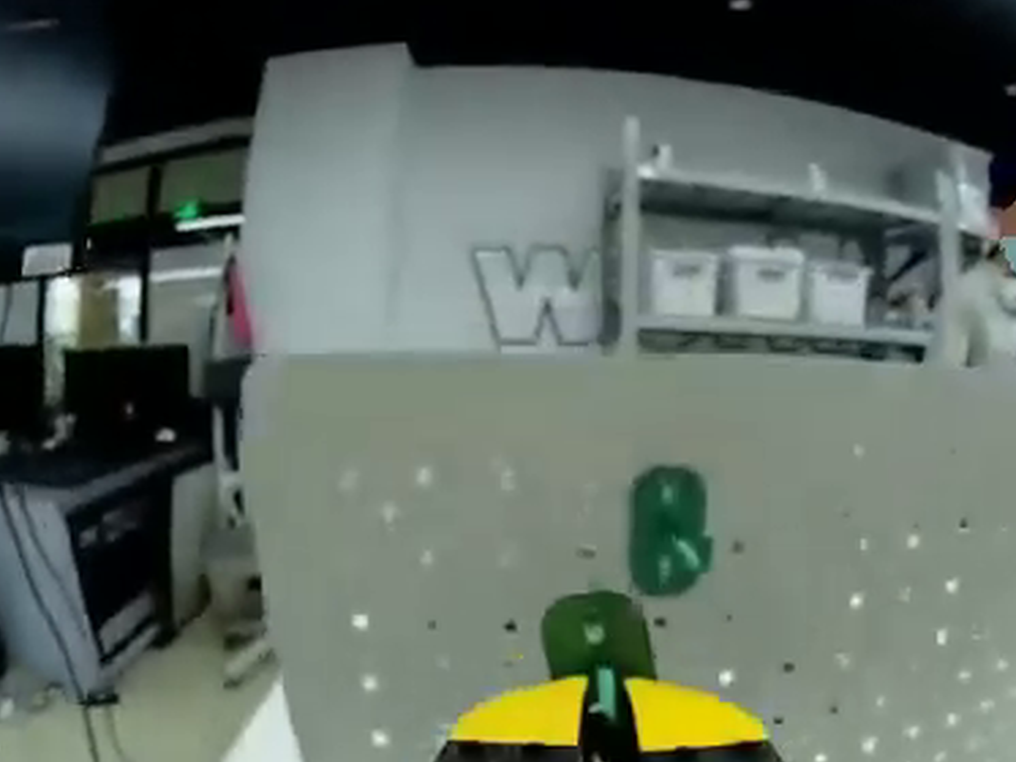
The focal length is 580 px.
If x were measured leftward from the right edge, which of the green mounting plate near 668,529 and the image centre would have the higher x, the centre or the object?
1) the centre
2) the object
1) the centre
If the white pegboard near 864,561 were slid straight up to the top edge of the photo, would it still be in the left half?
1) no
2) yes
1) no
To get the green mounting plate near 668,529 more centred, should the arm rotate the camera a bit left?
1) yes
2) no
2) no
